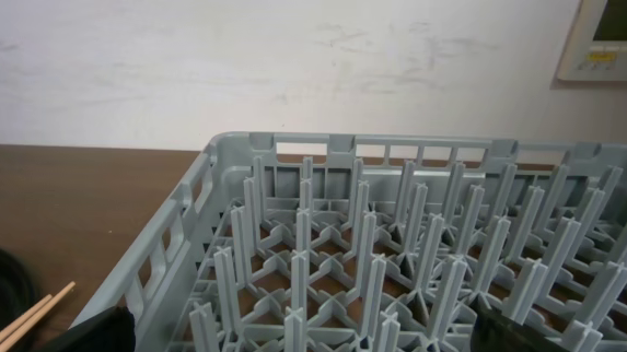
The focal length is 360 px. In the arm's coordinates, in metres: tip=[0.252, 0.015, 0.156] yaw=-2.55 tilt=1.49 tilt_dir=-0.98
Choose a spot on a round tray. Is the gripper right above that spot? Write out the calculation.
Round tray: pixel (1, 296)
Going straight down, the gripper lands: below the picture
Error right in the picture ≈ -0.272 m
Error up in the picture ≈ 0.167 m
Picture right, in the arm's axes = (cos(yaw), sin(yaw)) = (cos(-2.55), sin(-2.55)) = (-0.830, -0.558)
Picture up, in the arm's axes = (-sin(yaw), cos(yaw)) = (0.558, -0.830)
Move = error right · picture right + error up · picture up = -0.272 · (-0.830, -0.558) + 0.167 · (0.558, -0.830) = (0.319, 0.013) m
Target = tip + move = (0.252, 0.015) + (0.319, 0.013) = (0.571, 0.028) m
Distance to move = √(0.319² + 0.013²) = 0.319 m
Lined up (within 0.02 m)? 0.319 ≥ 0.02, so no
